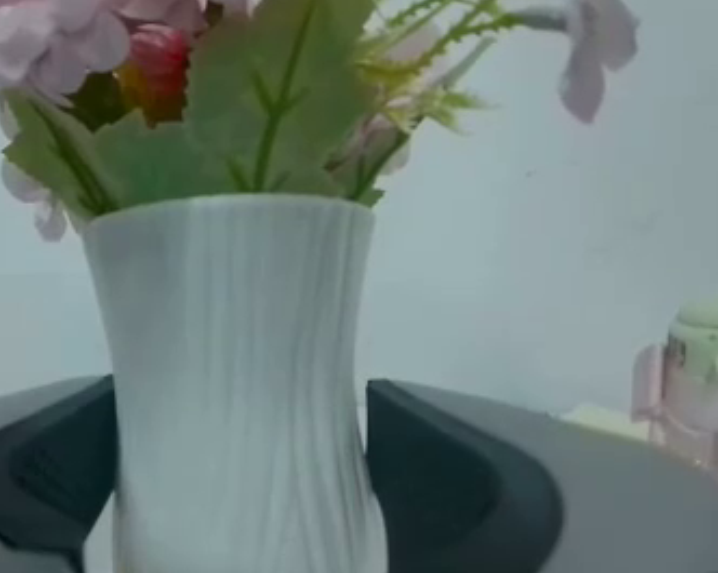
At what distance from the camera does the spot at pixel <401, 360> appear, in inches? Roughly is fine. Approximately 20 in.
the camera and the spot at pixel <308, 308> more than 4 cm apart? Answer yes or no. Yes.
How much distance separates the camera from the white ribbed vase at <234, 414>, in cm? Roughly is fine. Approximately 6 cm.
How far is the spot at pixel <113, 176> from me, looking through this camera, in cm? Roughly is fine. Approximately 5 cm.
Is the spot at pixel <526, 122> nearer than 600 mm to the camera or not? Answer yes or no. Yes.
